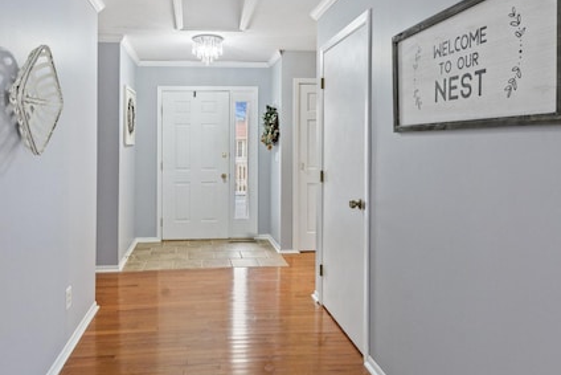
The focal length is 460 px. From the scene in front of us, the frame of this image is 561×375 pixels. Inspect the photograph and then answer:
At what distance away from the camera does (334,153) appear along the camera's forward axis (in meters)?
3.39

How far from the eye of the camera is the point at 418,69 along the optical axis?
2122mm

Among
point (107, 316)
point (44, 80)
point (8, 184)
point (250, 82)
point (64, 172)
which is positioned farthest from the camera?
point (250, 82)

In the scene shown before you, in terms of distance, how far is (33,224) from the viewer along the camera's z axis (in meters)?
2.08

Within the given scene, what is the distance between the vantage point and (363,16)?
2.77 meters

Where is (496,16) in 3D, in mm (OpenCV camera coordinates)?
(691, -549, 1591)

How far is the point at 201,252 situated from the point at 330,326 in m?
2.62

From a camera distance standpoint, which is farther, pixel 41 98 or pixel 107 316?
pixel 107 316

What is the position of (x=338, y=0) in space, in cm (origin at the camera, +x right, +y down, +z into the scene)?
(39, -130, 332)

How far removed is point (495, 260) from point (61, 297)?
2221mm

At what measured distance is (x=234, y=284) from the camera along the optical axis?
4.26m

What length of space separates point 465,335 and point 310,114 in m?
4.10

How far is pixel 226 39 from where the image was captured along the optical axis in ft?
15.9

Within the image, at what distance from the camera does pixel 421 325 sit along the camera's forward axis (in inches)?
81.8

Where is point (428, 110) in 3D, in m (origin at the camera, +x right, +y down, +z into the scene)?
(0.61, -0.32, 2.03)

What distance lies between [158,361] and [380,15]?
2308mm

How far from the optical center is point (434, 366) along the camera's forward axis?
1958 millimetres

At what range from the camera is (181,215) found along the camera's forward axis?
6.22m

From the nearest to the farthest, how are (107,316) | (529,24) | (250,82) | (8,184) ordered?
(529,24) → (8,184) → (107,316) → (250,82)

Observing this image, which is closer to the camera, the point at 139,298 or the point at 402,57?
the point at 402,57

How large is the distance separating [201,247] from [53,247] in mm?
3490

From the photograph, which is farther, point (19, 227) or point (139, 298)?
point (139, 298)

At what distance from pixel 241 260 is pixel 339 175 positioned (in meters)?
2.28
